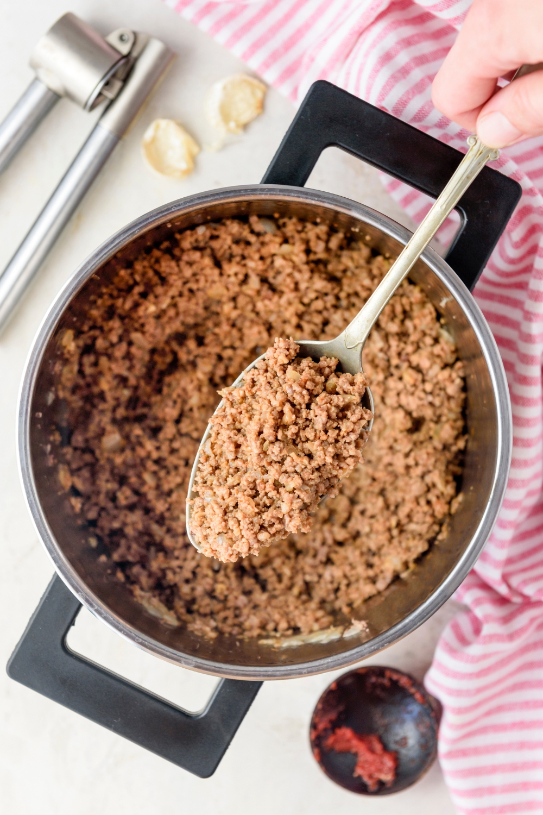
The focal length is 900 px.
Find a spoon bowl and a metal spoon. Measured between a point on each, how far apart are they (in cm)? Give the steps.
Spoon bowl: at (304, 351), depth: about 33.6 cm
Metal spoon: at (382, 292), depth: about 31.1 cm
Gap across the image: about 3.2 cm
Depth gap = 33.6 - 31.1 = 2.5 cm
Distance = sqrt(gap across the image^2 + depth gap^2) = sqrt(3.2^2 + 2.5^2) = 4.1 cm
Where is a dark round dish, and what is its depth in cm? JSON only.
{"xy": [381, 718], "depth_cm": 39.6}
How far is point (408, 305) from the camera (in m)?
0.359
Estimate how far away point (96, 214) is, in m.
0.391
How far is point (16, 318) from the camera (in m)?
0.394
